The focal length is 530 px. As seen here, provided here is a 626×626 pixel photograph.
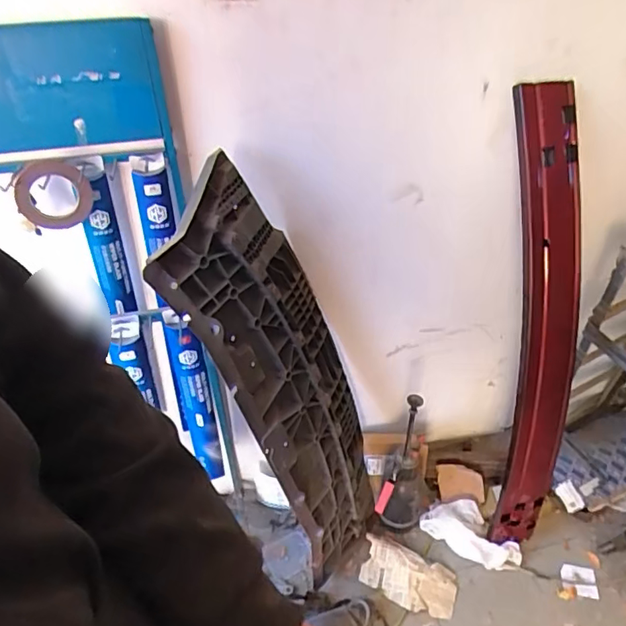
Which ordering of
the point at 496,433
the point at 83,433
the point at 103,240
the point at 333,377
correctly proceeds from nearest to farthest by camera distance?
the point at 83,433 < the point at 103,240 < the point at 333,377 < the point at 496,433

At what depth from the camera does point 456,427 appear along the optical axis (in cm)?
174.6

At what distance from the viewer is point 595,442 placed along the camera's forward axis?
5.679 feet

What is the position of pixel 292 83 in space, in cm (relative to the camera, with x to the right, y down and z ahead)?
(-4.2, -46.5, 107.6)

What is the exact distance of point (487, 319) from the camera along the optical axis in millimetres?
1489

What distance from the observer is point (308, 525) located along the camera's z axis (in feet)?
4.345

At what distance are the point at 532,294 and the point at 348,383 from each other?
20.47 inches

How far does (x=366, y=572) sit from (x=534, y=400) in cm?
65.0

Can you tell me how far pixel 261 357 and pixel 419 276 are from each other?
49.4 cm

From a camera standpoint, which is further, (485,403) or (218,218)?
(485,403)

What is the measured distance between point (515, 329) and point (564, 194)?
0.462 metres

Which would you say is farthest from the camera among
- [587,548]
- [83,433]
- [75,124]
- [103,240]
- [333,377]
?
[587,548]

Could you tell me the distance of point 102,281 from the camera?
3.487 ft

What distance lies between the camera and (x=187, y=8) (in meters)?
0.879

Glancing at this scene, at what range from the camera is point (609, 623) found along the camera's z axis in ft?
4.473

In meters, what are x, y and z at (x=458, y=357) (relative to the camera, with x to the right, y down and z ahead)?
(0.437, 0.132, 1.598)

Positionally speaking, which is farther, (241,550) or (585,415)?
(585,415)

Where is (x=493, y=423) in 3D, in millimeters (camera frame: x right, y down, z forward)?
(591, 361, 1739)

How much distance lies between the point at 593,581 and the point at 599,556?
83mm

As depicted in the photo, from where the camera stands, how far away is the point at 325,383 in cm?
129.6

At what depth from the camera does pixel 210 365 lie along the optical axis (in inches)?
44.39

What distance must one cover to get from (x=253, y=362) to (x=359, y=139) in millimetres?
543

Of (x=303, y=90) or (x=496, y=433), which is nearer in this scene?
(x=303, y=90)
